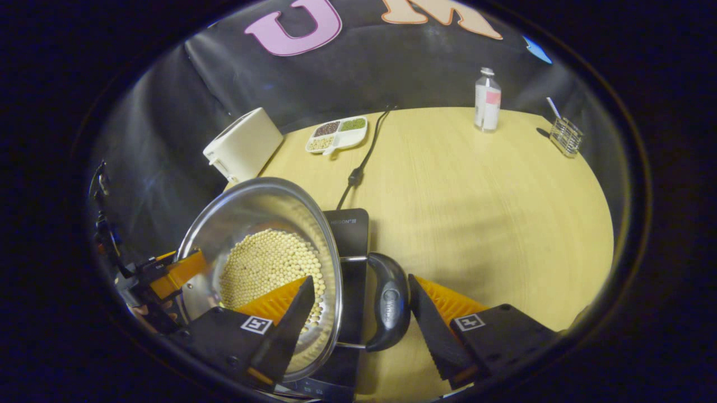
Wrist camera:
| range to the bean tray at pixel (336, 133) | 0.392 meters. |
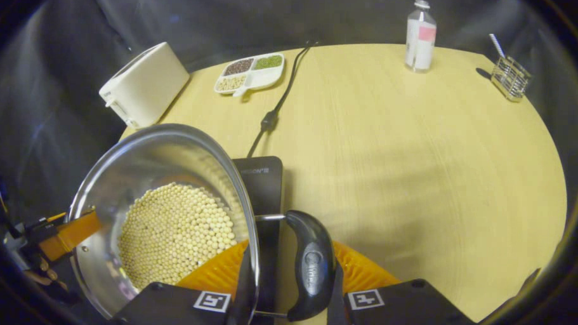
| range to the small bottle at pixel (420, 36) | 0.249 meters. |
